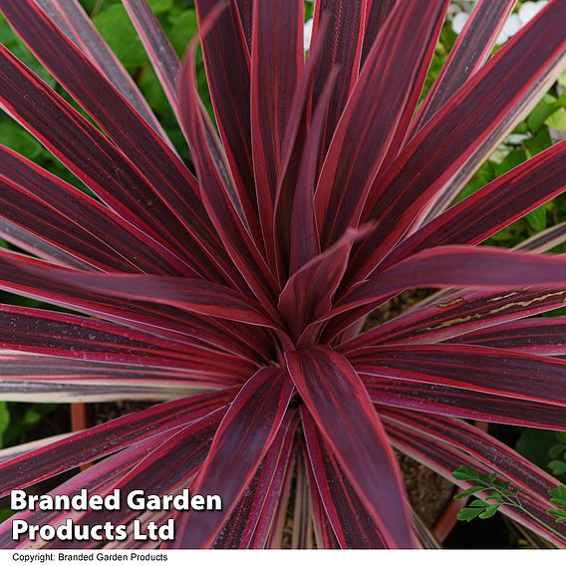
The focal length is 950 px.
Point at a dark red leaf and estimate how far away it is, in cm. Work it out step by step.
Position in the image: (354, 437)
Edges: (308, 350), (410, 545)
Apparent size = √((410 - 308)² + (545 - 350)²) = 220 px
True size ≈ 9.2 cm
Depth = focal length × true size / apparent size = 950 × 9.2 / 220 = 39.7 cm
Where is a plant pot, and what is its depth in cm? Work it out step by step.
Position in the image: (432, 522)
Edges: (71, 412), (465, 504)
Apparent size = √((465 - 71)² + (504 - 412)²) = 405 px
True size ≈ 26.3 cm
Depth = focal length × true size / apparent size = 950 × 26.3 / 405 = 61.7 cm
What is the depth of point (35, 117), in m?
0.478
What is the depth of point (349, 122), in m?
0.450
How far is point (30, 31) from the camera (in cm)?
46.8
